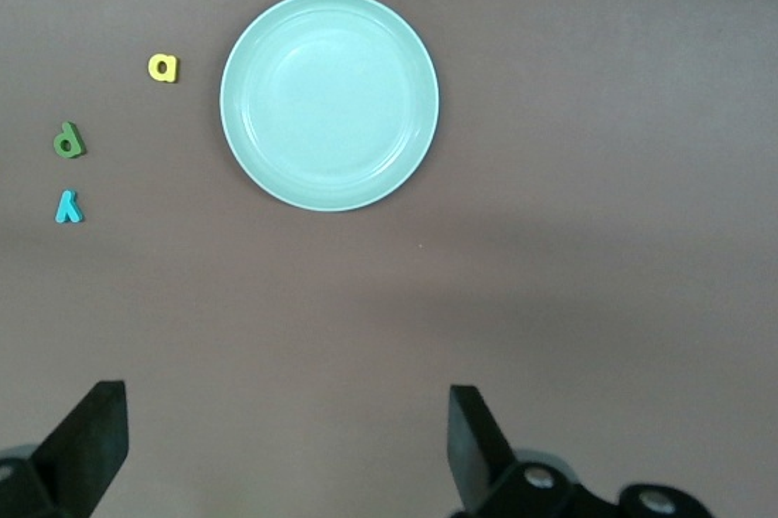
How far would my fingertips travel in a straight line to get to the blue plate at 330,85? Answer in centimeters. A rough figure will do. Just the number.

38

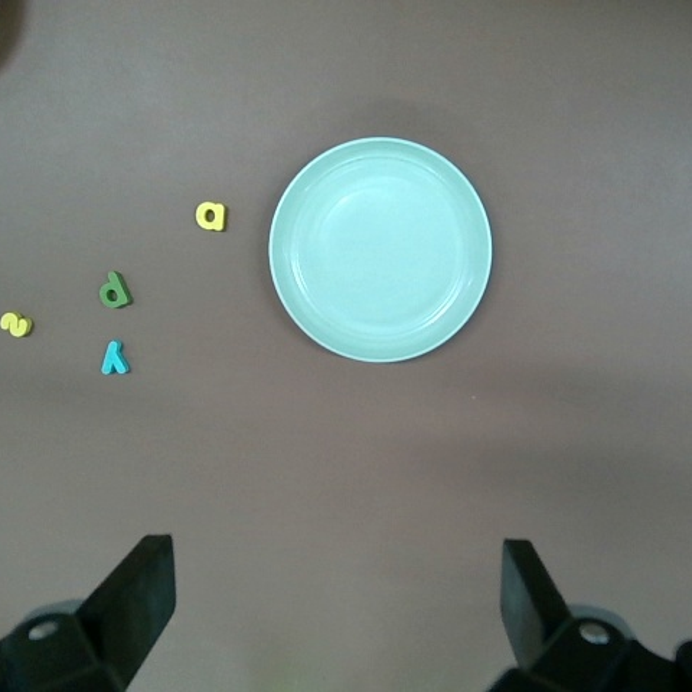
How far would my fingertips travel in a straight line to get to the blue plate at 381,234? Answer in centimeters. A rough figure will do. Just the number.

38

